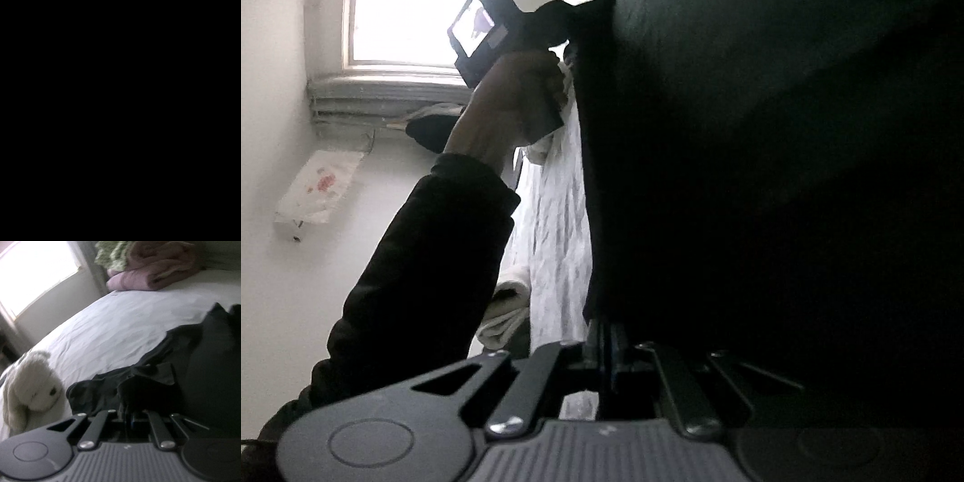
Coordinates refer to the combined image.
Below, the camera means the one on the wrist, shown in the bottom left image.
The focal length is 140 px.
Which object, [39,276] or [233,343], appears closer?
[233,343]

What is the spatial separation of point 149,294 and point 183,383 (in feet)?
1.73

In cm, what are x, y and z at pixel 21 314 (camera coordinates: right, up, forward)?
(-152.9, 75.0, 168.1)

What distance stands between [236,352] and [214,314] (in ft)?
0.33

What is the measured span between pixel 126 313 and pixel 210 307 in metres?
0.30

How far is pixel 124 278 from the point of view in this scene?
743 millimetres

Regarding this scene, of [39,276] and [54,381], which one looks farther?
[39,276]

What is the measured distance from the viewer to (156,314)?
14.97 inches

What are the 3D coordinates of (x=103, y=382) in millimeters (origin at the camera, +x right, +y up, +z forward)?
(-31, -37, 244)

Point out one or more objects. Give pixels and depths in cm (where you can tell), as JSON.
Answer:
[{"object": "white plush dog", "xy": [34, 385], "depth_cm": 26.4}, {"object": "black garment", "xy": [221, 367], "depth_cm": 15.9}, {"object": "green patterned cloth", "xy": [114, 254], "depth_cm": 62.3}, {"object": "bright window", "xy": [32, 274]}, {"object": "white bed", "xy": [110, 330], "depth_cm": 44.4}]

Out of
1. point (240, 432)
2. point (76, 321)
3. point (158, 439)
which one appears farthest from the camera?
point (76, 321)

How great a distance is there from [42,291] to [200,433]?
238.7 centimetres

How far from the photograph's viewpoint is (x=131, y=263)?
58.2 cm

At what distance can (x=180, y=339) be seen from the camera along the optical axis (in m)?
0.24

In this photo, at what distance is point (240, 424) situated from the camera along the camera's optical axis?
0.312 ft

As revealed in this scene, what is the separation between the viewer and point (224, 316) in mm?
203

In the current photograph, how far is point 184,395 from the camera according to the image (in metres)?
0.16

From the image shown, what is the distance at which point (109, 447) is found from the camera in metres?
0.06
